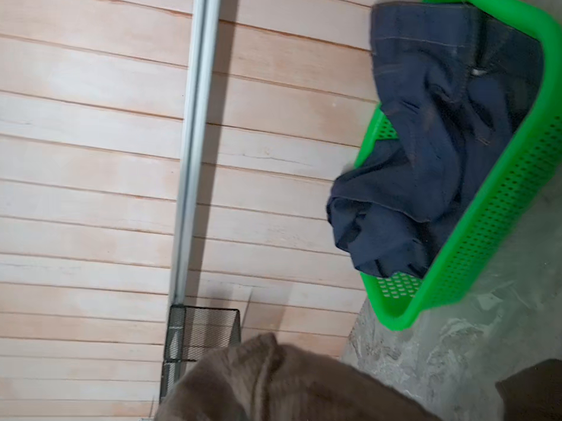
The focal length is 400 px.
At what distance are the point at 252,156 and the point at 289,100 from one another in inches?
4.07

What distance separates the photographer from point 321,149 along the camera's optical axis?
25.40 inches

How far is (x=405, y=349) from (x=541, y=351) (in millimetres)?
254

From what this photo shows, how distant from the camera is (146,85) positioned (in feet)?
1.822

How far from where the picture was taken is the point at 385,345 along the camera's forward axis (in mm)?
713

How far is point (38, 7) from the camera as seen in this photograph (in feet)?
1.590

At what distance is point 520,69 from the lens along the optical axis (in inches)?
17.41

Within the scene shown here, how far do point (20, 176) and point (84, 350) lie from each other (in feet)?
1.288

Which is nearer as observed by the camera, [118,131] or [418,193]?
[418,193]

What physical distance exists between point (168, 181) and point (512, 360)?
20.36 inches

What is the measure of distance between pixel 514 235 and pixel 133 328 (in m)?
0.694

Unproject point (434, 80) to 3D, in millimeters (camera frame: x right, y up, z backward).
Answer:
(178, 144, -474)

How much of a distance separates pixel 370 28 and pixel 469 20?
0.141m

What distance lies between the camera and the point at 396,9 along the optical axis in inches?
19.58

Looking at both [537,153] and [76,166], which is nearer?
[537,153]

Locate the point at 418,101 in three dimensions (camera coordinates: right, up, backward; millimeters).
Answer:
(164, 123, -487)

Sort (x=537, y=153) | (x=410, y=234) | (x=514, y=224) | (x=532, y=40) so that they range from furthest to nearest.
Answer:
1. (x=410, y=234)
2. (x=514, y=224)
3. (x=532, y=40)
4. (x=537, y=153)

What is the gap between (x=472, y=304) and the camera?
20.44 inches

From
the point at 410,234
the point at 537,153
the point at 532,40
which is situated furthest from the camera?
the point at 410,234

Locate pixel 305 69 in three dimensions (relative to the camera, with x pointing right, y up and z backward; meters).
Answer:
(0.033, 0.191, -0.573)

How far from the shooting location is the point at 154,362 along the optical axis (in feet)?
2.868

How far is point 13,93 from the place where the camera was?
1.762 ft

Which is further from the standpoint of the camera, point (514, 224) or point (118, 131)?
point (118, 131)
